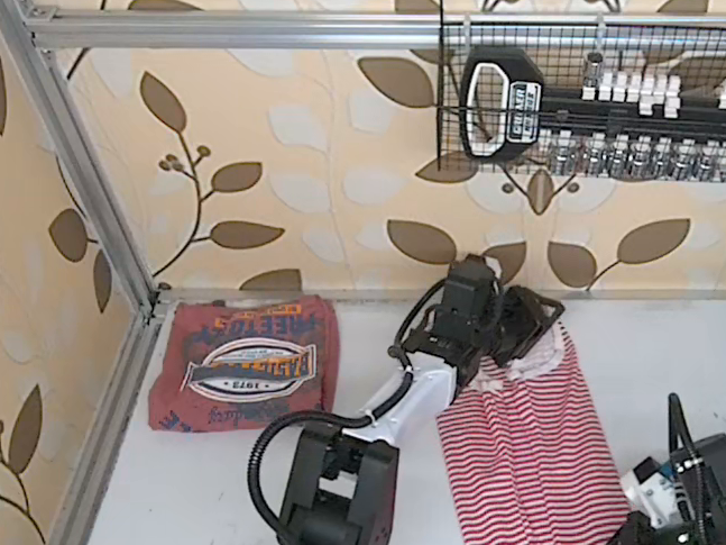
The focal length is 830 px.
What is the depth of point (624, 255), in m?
1.206
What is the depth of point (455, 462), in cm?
104.1
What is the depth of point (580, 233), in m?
1.182
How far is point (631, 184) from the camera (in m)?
1.124
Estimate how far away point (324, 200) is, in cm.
113.3
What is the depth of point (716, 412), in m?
1.100
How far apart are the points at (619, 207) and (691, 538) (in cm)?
52.2
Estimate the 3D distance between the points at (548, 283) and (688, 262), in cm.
20.9
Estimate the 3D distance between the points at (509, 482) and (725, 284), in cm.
49.3
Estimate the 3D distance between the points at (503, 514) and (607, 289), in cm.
43.5
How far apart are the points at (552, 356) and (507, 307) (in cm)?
12.9
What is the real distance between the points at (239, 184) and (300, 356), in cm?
24.6
